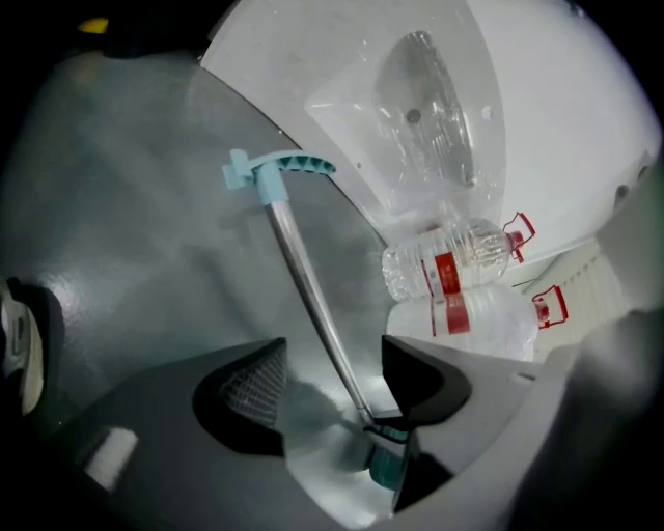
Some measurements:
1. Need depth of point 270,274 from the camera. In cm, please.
Somewhere near 22.3 cm.
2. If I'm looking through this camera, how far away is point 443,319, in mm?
Close to 368 mm.
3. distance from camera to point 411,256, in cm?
About 49.7 cm.
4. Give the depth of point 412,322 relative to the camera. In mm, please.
The camera is 427 mm from point 412,322.
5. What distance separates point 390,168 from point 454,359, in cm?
About 49.6 cm.
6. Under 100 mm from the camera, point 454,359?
yes
